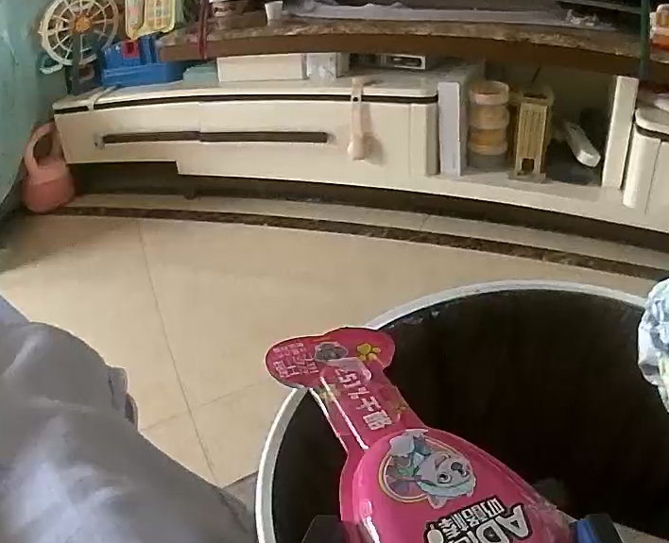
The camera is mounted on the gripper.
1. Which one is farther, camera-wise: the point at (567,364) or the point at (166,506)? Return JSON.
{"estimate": "point at (567,364)"}
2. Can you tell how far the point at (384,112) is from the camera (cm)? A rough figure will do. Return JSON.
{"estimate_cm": 119}
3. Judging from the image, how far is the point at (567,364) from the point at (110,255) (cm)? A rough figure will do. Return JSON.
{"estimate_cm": 129}
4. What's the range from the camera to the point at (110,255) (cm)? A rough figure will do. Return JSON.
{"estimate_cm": 136}
